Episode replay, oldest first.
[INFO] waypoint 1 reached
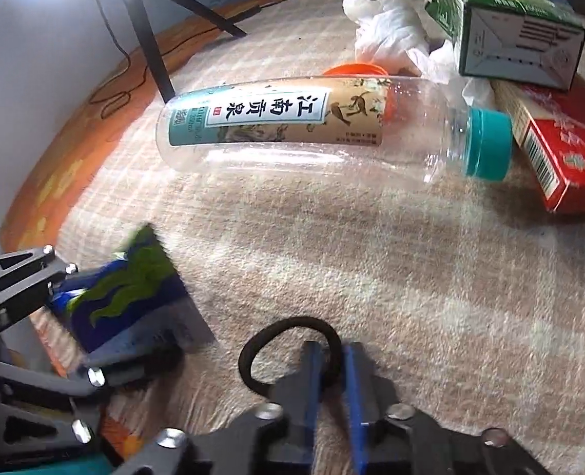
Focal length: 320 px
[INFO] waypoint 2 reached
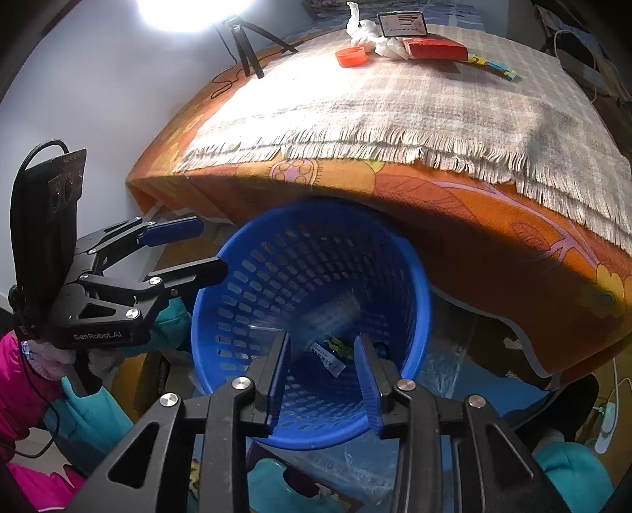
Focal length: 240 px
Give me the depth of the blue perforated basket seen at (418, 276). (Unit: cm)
18.0

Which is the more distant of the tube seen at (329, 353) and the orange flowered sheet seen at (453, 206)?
tube

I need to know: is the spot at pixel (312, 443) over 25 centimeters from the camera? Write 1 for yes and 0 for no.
0

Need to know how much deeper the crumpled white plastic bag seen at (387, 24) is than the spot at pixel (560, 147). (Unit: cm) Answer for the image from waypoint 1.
7.2

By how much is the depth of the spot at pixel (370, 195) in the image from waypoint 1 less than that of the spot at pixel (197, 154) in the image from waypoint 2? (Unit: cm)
16.7

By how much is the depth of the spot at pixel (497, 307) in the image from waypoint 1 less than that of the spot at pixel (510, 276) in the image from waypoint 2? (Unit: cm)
4.6

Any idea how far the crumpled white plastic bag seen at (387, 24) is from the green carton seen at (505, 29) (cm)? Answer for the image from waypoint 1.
9.0

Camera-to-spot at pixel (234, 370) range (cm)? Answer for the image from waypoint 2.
26.9

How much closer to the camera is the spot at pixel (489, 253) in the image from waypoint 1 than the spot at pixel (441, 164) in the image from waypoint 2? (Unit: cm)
3.9

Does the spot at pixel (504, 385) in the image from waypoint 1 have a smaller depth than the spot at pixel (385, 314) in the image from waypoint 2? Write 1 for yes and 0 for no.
1

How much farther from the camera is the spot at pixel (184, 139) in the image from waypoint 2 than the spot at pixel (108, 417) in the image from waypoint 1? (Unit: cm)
25.9

